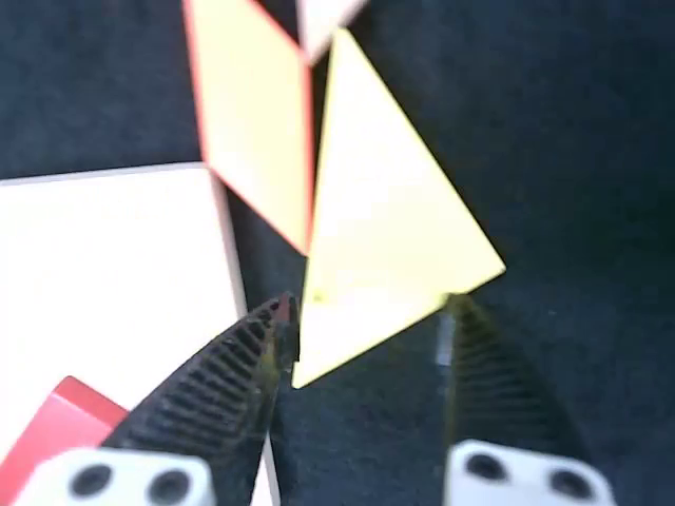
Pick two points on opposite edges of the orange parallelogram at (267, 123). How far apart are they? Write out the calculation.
True size ≈ 2.9 cm
Edge pixels: (199, 132), (312, 118)
Size in the image = sqrt((312 - 199)^2 + (132 - 118)^2) = 114 px
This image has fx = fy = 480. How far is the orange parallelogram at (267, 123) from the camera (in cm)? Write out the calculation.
Depth = focal length * true size / size in the image = 480 * 2.9 / 114 = 12.2 cm
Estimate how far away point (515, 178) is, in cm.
11.8
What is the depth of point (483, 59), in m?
0.109
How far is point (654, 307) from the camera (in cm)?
12.6
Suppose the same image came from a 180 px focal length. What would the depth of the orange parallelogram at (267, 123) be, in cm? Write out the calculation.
Depth = focal length * true size / size in the image = 180 * 2.9 / 114 = 4.6 cm
